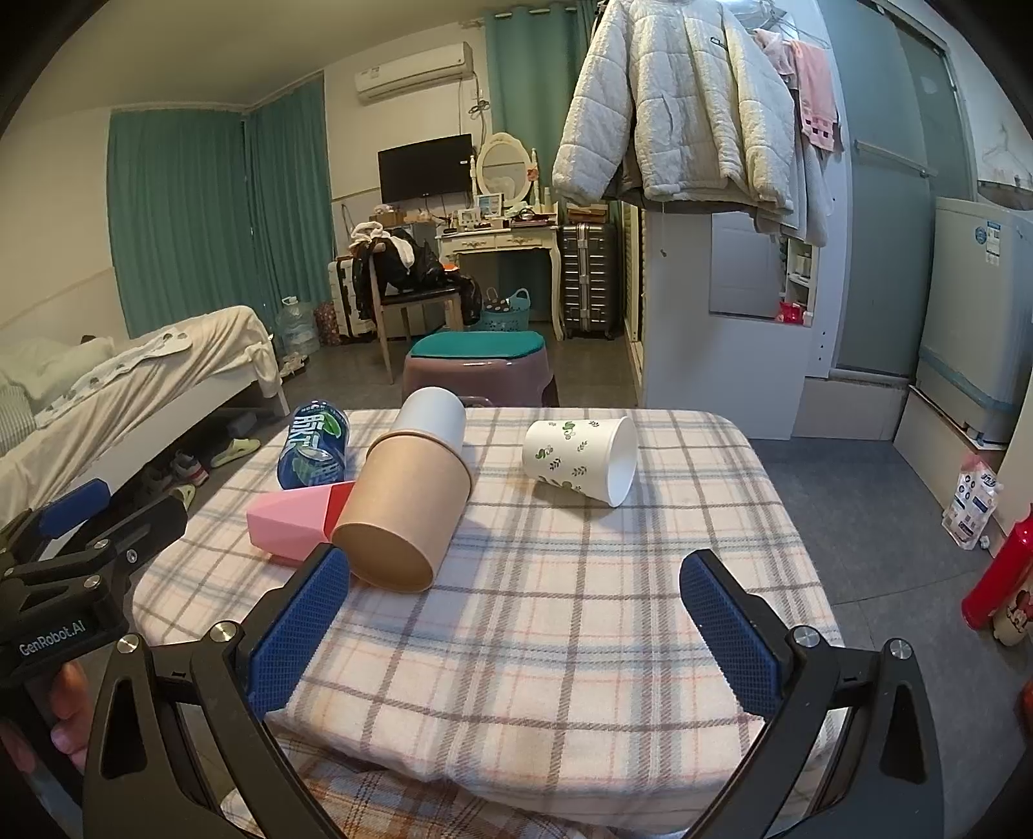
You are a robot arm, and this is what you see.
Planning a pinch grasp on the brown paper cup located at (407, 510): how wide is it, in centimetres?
7.4 cm.

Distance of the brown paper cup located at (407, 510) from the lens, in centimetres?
23.6 cm.

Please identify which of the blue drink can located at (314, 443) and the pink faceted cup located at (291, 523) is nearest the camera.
The pink faceted cup.

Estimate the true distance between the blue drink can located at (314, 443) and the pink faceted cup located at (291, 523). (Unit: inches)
3.8 in.

